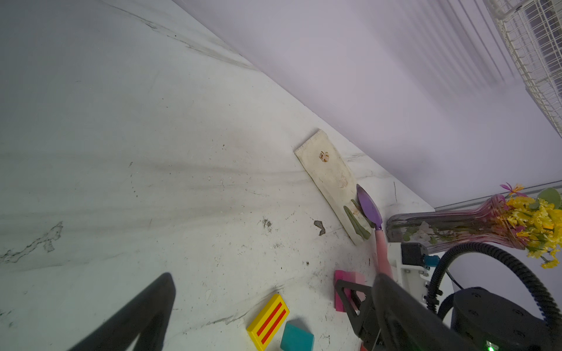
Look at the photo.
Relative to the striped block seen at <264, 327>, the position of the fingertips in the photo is higher.
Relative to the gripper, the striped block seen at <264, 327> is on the left.
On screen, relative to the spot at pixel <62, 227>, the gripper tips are lower.
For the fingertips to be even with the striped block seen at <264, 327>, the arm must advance 8.4 cm.
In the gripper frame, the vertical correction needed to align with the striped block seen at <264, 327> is 19.3 cm down.
